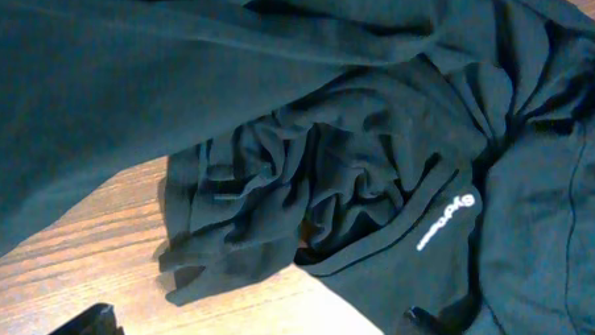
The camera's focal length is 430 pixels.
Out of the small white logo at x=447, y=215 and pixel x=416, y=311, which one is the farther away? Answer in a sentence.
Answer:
Between the small white logo at x=447, y=215 and pixel x=416, y=311, the object deeper in the scene is the small white logo at x=447, y=215.
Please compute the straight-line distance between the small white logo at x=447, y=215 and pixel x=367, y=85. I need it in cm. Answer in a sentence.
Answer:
Going straight from the small white logo at x=447, y=215 to pixel x=367, y=85 covers 10.2 cm.
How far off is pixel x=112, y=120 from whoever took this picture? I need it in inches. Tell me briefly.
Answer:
The depth of pixel x=112, y=120 is 11.1 in.
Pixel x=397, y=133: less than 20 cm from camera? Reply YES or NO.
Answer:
NO
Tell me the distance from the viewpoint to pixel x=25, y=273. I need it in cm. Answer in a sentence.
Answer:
Seen from the camera, pixel x=25, y=273 lies at a depth of 31.2 cm.
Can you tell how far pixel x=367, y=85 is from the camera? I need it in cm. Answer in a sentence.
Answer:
In this image, the depth of pixel x=367, y=85 is roughly 28.9 cm.
